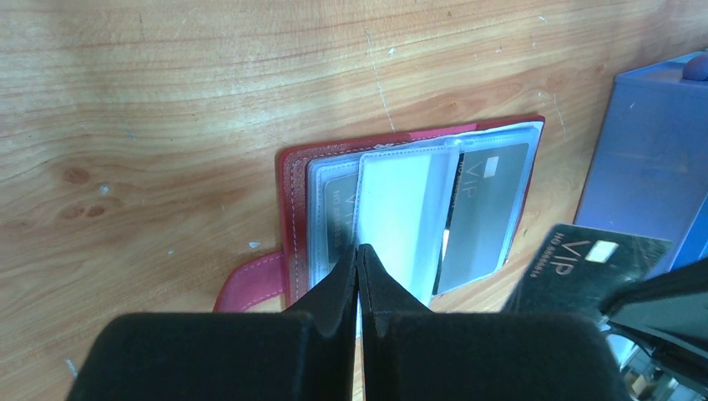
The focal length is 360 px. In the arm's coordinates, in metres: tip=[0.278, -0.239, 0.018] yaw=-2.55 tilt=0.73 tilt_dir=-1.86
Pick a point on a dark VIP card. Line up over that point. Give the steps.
Dark VIP card: pixel (589, 261)
Where the gripper would land: (342, 235)
Offset right in the picture: about 0.096 m
Offset up in the picture: about -0.013 m
Picture right, in the arm's axes = (cos(yaw), sin(yaw)) = (cos(-2.55), sin(-2.55)) = (-0.830, -0.558)
Picture up, in the arm's axes = (-sin(yaw), cos(yaw)) = (0.558, -0.830)
Move = offset right * picture right + offset up * picture up = 0.096 * (-0.830, -0.558) + (-0.013) * (0.558, -0.830) = (-0.087, -0.043) m
Target = tip + move = (0.278, -0.239) + (-0.087, -0.043) = (0.191, -0.282) m
Length of the move = sqrt((-0.087)^2 + (-0.043)^2) = 0.097 m
Lined up before the move (within 0.02 m)? 0.097 >= 0.02, so no
